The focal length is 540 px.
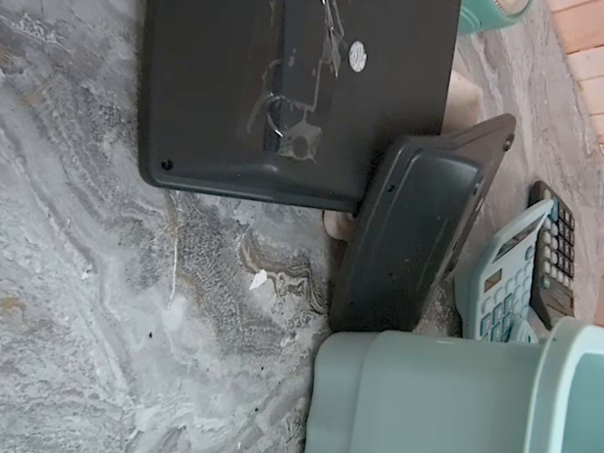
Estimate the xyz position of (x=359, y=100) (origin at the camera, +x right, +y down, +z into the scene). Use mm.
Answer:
(27, -53, 256)

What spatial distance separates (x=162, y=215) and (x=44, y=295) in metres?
0.055

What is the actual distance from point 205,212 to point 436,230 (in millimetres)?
119

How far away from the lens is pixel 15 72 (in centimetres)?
19.5

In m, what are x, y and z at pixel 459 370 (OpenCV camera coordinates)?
(0.069, 0.060, 0.228)

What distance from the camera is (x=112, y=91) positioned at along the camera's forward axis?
21.9cm

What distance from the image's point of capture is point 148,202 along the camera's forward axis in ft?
0.754

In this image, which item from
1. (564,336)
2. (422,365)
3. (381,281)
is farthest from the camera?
(381,281)

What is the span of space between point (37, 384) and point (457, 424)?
16.6cm

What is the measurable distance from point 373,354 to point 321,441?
0.184 feet

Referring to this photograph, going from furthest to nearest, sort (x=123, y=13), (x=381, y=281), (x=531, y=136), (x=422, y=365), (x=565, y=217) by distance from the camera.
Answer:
(x=565, y=217)
(x=531, y=136)
(x=381, y=281)
(x=422, y=365)
(x=123, y=13)

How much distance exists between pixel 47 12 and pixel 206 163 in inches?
2.77

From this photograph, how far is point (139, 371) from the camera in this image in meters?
0.227

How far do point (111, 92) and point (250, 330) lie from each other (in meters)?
0.119

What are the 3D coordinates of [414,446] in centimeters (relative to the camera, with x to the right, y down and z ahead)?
(5.2, 9.5, 23.6)

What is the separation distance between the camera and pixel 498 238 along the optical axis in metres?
0.383

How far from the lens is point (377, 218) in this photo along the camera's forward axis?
272mm

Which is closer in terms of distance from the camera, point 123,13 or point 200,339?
point 123,13

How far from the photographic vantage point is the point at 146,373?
22.9 centimetres

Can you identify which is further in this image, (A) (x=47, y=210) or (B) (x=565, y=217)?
(B) (x=565, y=217)

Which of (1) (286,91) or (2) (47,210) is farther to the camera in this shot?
(1) (286,91)

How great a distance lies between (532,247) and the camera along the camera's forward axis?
18.47 inches

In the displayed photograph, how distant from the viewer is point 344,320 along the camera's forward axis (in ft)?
0.995
